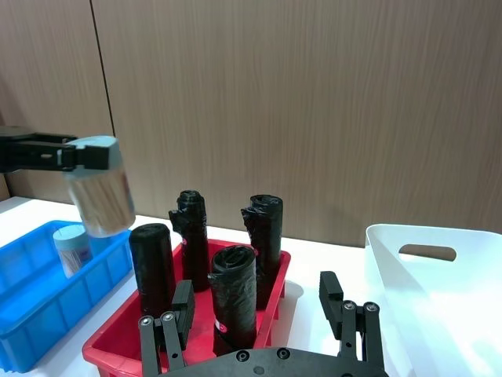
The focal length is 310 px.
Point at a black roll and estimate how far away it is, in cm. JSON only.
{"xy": [232, 278], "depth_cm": 28.0}
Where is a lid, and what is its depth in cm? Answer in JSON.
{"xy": [70, 237], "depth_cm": 49.1}
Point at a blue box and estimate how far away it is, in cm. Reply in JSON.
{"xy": [44, 302], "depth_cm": 37.3}
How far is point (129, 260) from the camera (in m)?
0.54
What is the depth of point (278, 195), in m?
0.63
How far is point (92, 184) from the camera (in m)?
0.26
